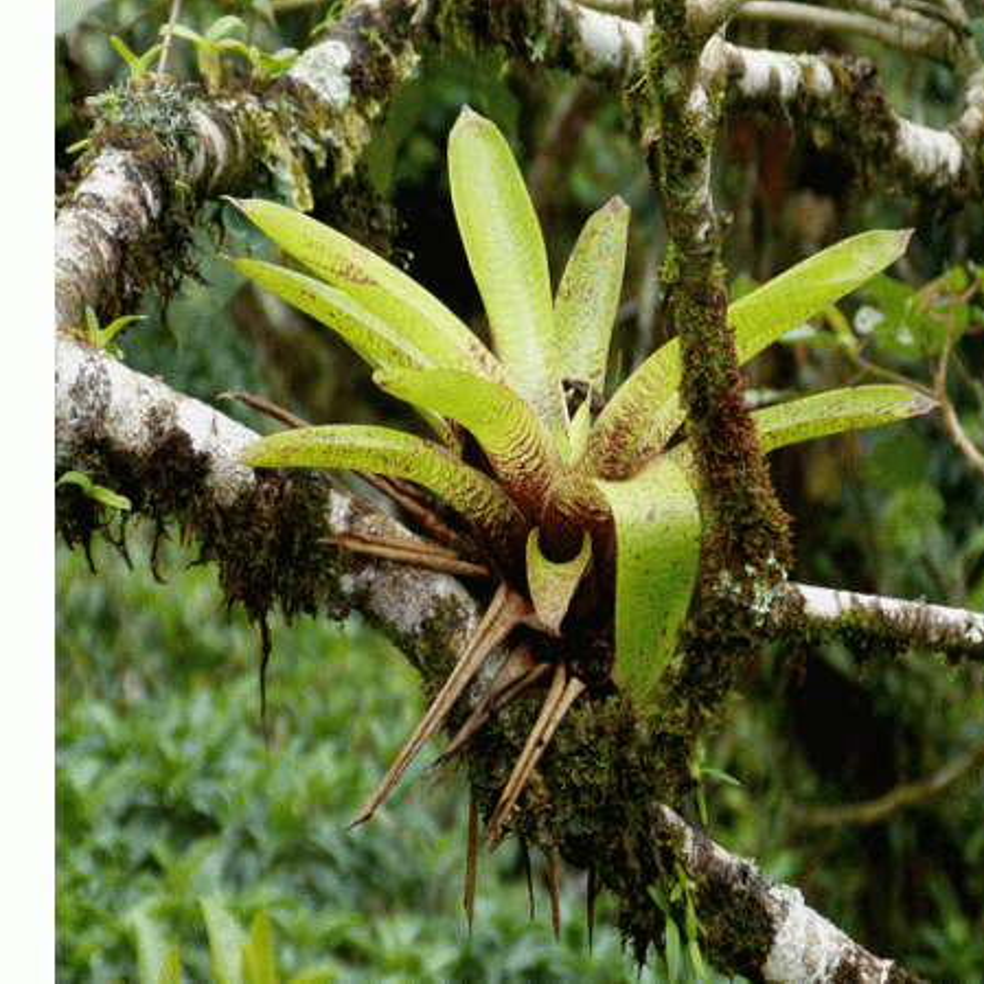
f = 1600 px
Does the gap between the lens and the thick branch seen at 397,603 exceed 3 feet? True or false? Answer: True
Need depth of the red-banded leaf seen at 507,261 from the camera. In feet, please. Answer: About 4.5 feet from the camera.
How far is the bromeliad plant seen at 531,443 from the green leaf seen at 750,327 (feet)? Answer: Roughly 0.6 feet in a straight line.
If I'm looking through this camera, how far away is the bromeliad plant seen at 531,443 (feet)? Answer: Close to 4.1 feet.
